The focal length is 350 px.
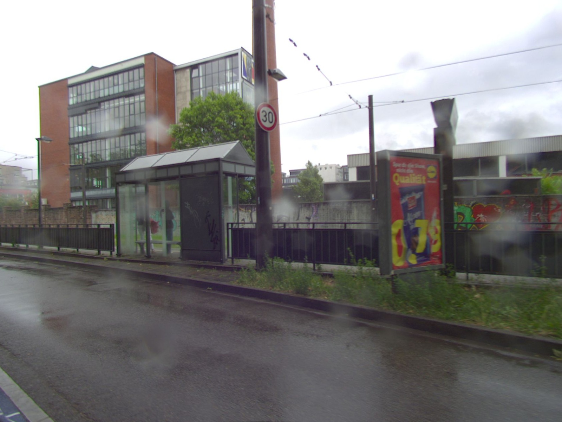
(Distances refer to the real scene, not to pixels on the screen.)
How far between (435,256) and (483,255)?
0.96 meters

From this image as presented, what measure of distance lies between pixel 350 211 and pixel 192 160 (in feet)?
31.0

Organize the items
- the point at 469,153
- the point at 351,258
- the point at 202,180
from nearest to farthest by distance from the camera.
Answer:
the point at 351,258, the point at 202,180, the point at 469,153

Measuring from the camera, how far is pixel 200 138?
30250mm

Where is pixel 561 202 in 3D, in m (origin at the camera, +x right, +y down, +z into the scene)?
(10.88, -0.34, 14.24)

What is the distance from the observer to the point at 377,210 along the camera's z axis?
52.4ft

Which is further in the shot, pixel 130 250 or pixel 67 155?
pixel 67 155

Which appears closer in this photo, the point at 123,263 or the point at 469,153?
the point at 123,263

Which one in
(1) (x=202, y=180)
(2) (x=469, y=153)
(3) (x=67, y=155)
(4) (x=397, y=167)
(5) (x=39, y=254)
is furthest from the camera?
(3) (x=67, y=155)

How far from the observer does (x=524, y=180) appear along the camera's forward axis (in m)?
16.4

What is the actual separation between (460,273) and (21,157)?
27506 millimetres

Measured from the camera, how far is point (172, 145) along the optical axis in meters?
31.7

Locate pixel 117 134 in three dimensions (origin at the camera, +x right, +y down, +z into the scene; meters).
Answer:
(-17.77, -8.02, 37.12)

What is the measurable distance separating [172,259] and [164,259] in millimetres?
294

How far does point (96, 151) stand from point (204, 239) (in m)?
36.5

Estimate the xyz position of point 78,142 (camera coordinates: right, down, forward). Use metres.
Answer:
(-23.67, -7.81, 39.65)

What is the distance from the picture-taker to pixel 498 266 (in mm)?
5975

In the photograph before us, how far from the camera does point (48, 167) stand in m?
42.1

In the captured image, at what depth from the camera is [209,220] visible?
8.77 metres

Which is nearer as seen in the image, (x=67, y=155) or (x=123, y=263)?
(x=123, y=263)

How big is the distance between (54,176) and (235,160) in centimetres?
4232

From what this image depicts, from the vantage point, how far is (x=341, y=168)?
77.6 ft

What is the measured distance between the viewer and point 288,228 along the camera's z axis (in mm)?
7759
